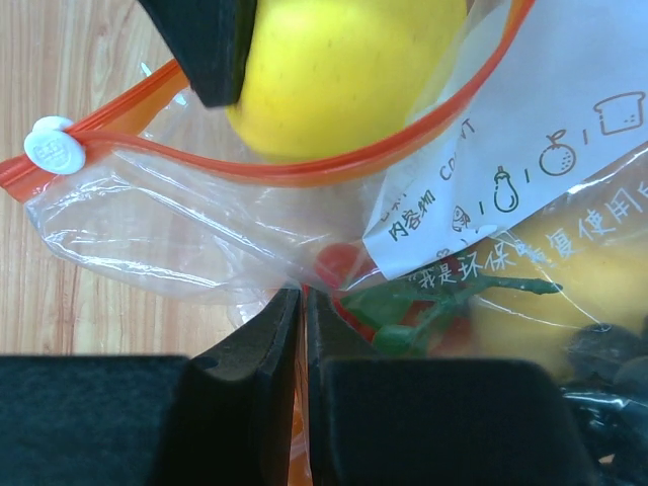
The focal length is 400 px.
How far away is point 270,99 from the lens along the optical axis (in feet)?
0.317

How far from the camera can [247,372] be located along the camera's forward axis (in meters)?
0.066

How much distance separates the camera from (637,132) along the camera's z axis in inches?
3.84

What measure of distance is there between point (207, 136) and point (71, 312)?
4.89 inches

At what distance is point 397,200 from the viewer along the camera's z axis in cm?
11.2

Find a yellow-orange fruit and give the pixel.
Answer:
(567, 293)

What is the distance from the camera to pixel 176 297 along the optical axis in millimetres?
208

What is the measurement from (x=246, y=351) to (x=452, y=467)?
60mm

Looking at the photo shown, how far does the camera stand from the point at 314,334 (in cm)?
9.5

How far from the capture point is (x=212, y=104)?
0.356 ft

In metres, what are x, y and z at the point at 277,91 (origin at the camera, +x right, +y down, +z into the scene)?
(-0.010, -0.036, 0.095)

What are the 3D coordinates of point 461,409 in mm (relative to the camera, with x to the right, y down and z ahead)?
(11, 13, 31)

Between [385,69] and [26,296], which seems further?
[26,296]

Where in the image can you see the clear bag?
(204, 232)

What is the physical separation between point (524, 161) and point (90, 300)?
0.220m

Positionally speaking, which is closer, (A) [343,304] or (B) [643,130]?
(B) [643,130]

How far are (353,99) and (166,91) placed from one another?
0.260 feet

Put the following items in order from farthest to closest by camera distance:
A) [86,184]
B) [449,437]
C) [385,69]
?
[86,184]
[385,69]
[449,437]

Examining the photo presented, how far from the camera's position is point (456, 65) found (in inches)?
4.02
